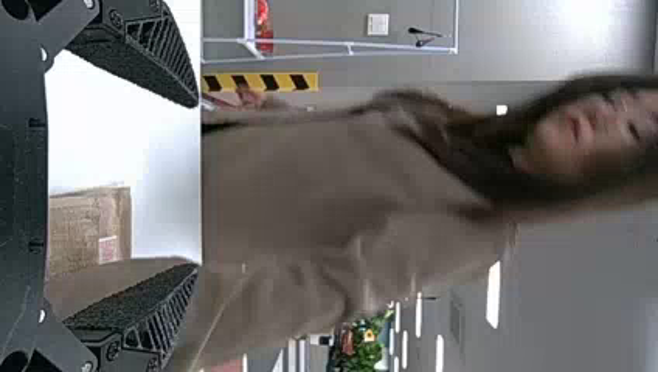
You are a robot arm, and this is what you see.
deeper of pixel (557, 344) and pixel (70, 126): pixel (557, 344)
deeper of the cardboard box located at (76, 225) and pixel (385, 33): pixel (385, 33)
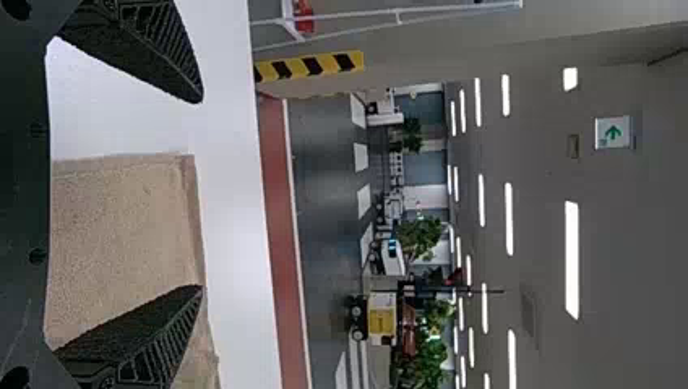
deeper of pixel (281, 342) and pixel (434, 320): pixel (434, 320)
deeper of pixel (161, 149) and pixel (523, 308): pixel (523, 308)
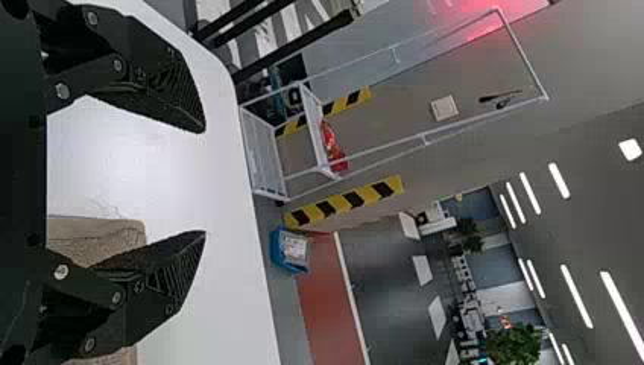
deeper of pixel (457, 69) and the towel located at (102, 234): pixel (457, 69)
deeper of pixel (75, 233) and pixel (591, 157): pixel (591, 157)
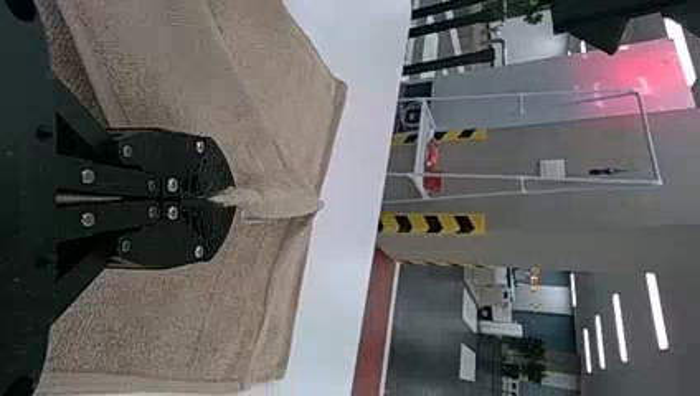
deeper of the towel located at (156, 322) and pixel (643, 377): pixel (643, 377)
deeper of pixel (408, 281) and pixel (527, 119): pixel (408, 281)
